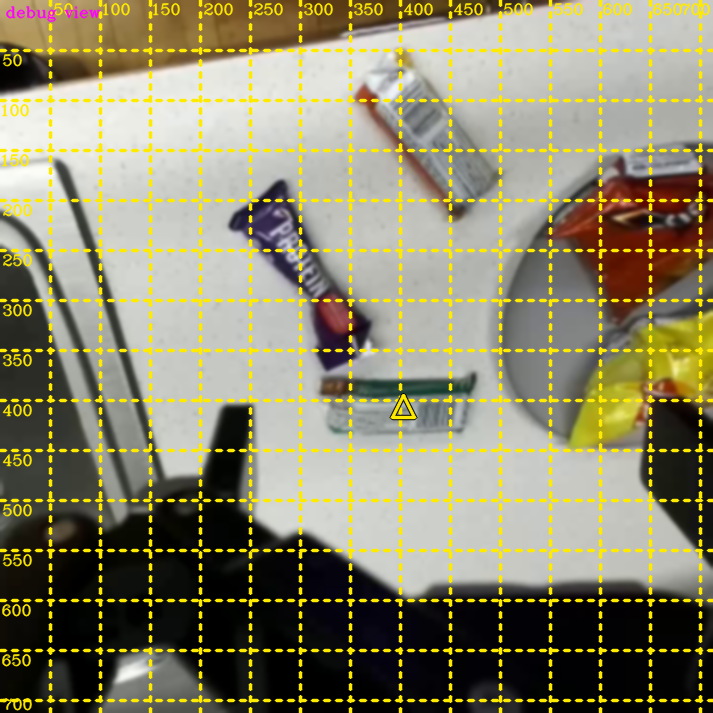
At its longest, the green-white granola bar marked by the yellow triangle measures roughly 4.6 in.
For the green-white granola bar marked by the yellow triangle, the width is 1.8 in.
